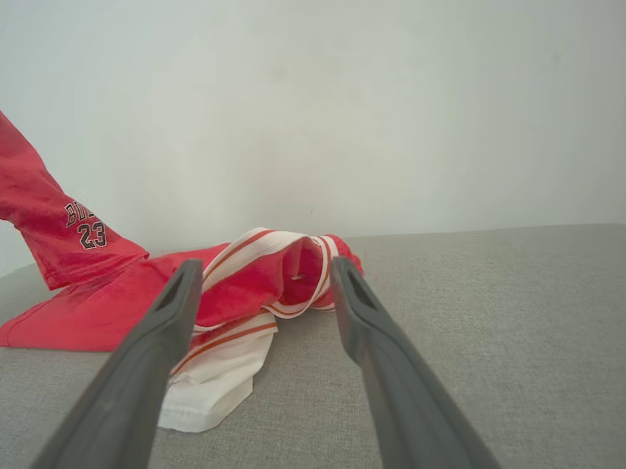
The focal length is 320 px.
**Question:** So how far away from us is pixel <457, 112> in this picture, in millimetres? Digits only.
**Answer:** 552

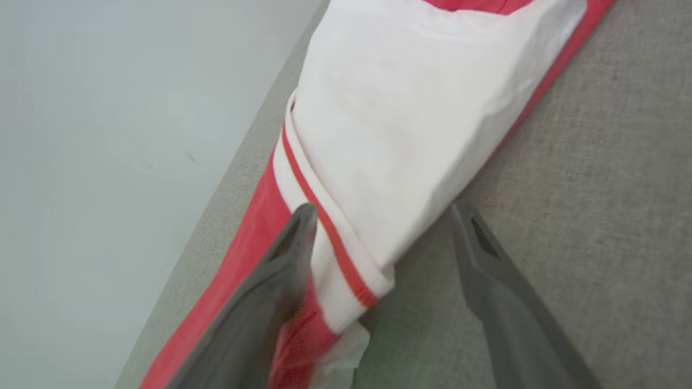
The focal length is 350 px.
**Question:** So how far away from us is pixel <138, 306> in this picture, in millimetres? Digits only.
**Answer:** 476

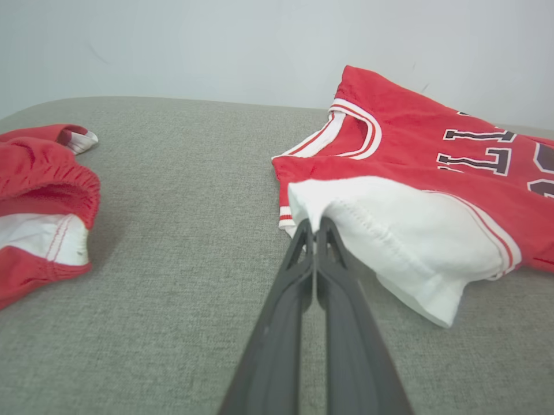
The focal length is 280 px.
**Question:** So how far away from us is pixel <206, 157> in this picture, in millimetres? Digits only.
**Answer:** 260

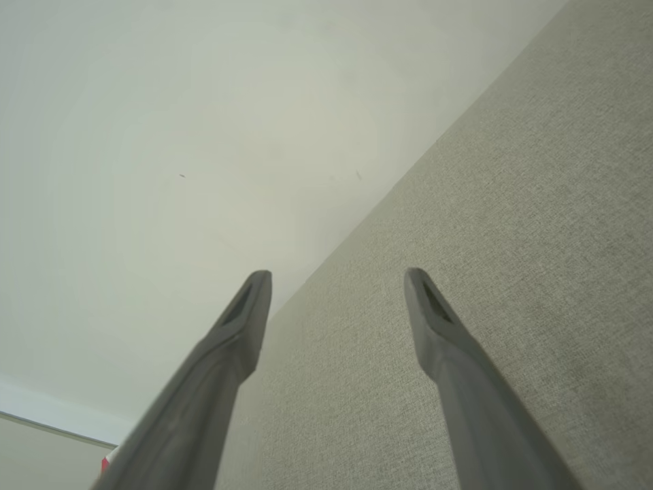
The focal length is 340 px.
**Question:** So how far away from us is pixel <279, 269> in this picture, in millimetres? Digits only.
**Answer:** 724

